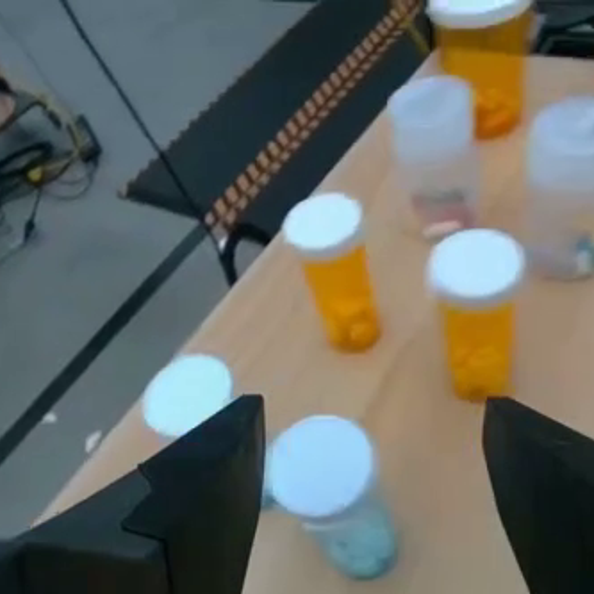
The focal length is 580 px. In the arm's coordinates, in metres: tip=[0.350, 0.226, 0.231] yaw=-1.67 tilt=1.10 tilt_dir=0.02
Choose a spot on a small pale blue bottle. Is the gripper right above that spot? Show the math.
Small pale blue bottle: at (329, 496)
Spot straight below the gripper: (419, 579)
Error right in the picture ≈ -0.015 m
Error up in the picture ≈ 0.001 m
Picture right, in the arm's axes = (cos(yaw), sin(yaw)) = (cos(-1.67), sin(-1.67)) = (-0.099, -0.995)
Picture up, in the arm's axes = (-sin(yaw), cos(yaw)) = (0.995, -0.099)
Move = error right × picture right + error up × picture up = -0.015 × (-0.099, -0.995) + 0.001 × (0.995, -0.099) = (0.002, 0.015) m
Goal = tip + move = (0.350, 0.226) + (0.002, 0.015) = (0.352, 0.241) m
Distance to move = √(0.002² + 0.015²) = 0.015 m
Lined up (within 0.02 m)? 0.015 < 0.02, so yes
